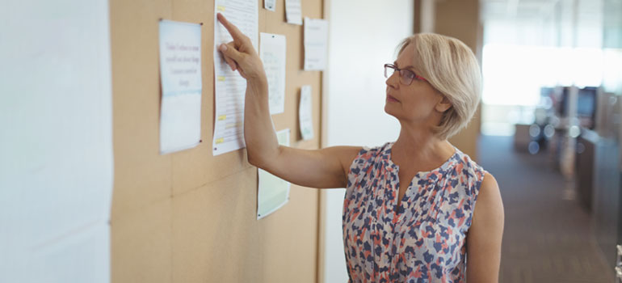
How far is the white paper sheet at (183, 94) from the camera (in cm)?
123.4
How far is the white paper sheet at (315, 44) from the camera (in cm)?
211.9
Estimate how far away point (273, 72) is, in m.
1.780
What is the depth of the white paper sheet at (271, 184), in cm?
183.5
